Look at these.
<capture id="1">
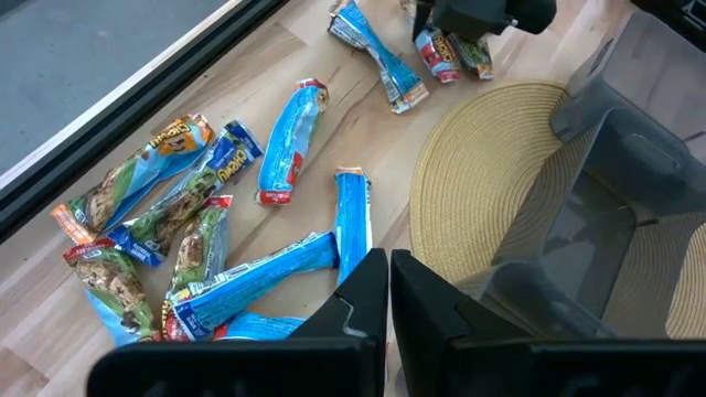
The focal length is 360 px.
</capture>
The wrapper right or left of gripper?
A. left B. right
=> A.
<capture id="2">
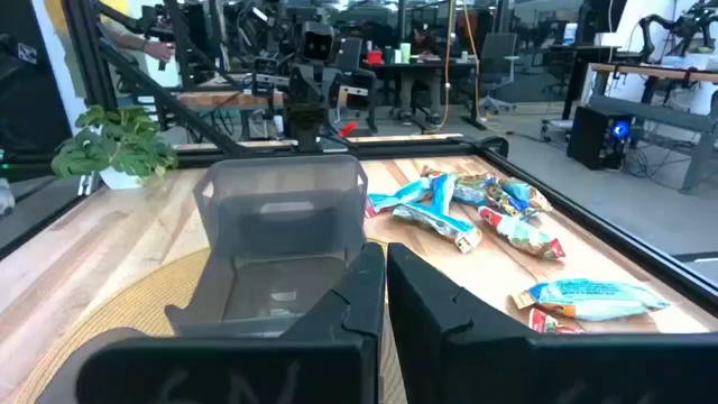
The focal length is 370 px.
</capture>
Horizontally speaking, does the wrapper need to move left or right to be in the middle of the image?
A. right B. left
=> B.
